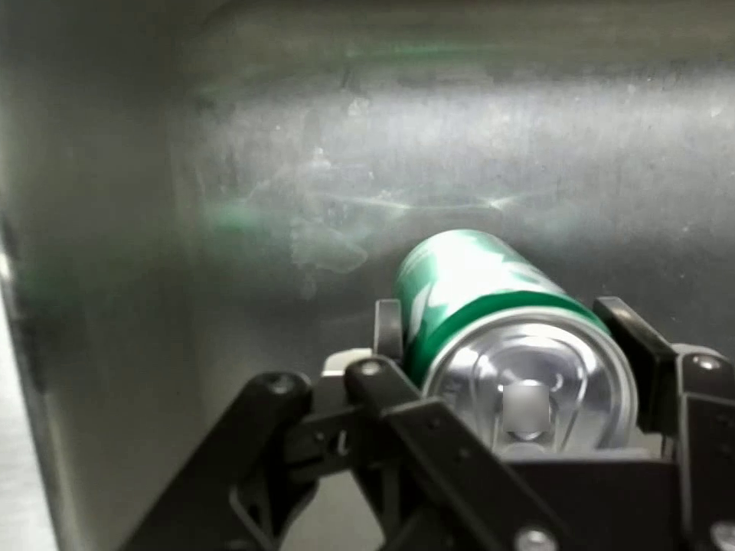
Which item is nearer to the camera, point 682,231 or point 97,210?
point 97,210

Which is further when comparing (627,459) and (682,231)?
(682,231)

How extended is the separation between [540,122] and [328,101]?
0.091 m

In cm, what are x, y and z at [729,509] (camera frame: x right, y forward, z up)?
(4.9, 7.3, -3.1)

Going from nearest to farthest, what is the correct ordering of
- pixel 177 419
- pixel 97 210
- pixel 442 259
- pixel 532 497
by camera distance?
pixel 532 497 < pixel 97 210 < pixel 442 259 < pixel 177 419

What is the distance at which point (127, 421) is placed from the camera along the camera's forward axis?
0.587ft

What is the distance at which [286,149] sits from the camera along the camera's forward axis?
24.0cm

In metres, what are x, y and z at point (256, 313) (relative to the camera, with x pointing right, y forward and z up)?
(-0.050, 0.258, -0.017)

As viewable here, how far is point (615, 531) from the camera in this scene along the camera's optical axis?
0.081 metres

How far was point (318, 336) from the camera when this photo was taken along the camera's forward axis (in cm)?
26.1

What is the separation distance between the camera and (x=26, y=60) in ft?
0.431

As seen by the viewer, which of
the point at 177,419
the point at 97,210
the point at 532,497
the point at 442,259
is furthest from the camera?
the point at 177,419

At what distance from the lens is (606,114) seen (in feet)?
0.778

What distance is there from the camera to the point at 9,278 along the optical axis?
0.409ft

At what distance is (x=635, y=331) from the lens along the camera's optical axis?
0.456 ft

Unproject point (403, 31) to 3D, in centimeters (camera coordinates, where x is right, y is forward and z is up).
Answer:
(1.5, 22.8, 9.9)

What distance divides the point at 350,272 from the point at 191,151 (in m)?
0.084

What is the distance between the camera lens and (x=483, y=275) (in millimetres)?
161

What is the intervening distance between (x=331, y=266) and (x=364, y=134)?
60 mm

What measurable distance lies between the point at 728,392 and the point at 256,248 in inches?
7.44

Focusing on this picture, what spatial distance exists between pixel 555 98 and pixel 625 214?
6.2cm

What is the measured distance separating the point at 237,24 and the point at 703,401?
20.8 cm

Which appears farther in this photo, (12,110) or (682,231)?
(682,231)
